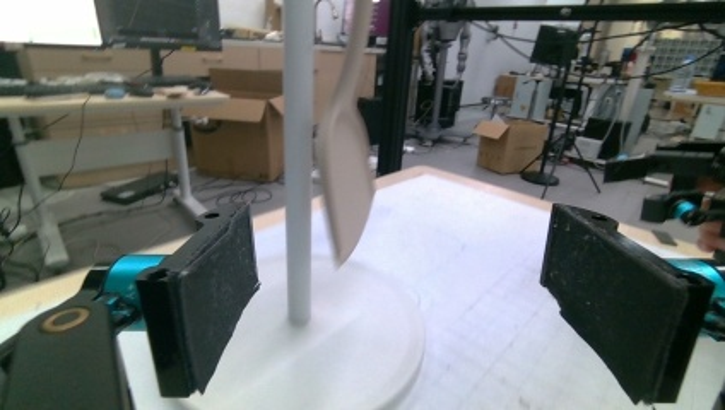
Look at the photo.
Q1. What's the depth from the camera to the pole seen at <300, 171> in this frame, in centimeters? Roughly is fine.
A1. About 25 cm from the camera.

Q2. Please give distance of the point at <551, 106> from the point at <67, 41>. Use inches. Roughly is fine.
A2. I get 146 in.

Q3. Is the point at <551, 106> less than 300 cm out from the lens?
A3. no

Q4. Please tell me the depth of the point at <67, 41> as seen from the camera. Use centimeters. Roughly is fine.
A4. Approximately 140 cm.

